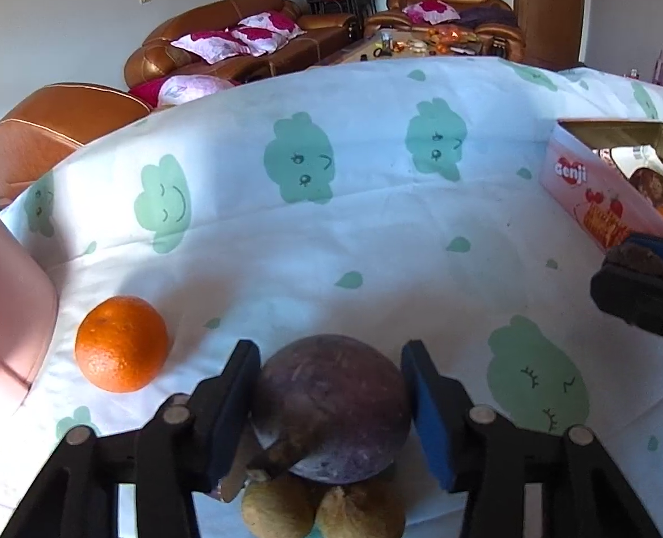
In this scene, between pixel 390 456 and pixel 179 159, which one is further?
pixel 179 159

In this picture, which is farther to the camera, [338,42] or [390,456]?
[338,42]

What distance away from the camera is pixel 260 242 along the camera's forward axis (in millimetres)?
198

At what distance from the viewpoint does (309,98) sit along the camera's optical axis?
0.208 meters

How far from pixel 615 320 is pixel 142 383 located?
0.233 metres

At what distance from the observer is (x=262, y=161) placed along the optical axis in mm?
211

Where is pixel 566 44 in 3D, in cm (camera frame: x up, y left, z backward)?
(270.6, -287.7, -280.2)

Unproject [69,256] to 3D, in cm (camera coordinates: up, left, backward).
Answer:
(0.8, 20.0, -21.0)

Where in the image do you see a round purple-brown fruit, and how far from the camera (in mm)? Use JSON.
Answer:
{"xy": [330, 406], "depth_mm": 85}

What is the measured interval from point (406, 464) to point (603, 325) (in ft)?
0.398

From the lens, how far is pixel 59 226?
0.206m

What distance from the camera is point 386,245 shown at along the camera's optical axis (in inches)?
7.35

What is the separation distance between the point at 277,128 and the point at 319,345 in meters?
0.155

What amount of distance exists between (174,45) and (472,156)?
2.431m

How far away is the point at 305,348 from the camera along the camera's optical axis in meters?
0.099

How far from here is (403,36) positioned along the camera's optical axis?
1.818 meters

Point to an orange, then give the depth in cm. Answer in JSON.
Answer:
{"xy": [121, 344], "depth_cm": 12.3}

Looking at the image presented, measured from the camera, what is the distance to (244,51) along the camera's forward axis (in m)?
1.914

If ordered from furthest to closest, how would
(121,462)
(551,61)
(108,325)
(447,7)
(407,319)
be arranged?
1. (551,61)
2. (447,7)
3. (407,319)
4. (108,325)
5. (121,462)
